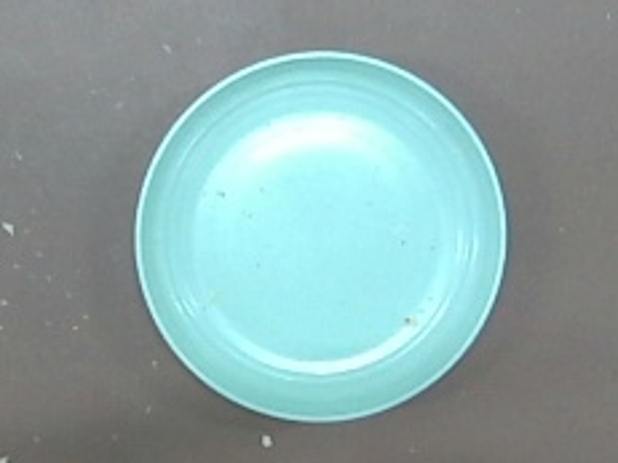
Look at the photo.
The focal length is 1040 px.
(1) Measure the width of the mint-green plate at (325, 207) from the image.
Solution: I'd estimate 19.8 cm.
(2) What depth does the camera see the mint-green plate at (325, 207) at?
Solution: 57.2 cm, roughly.
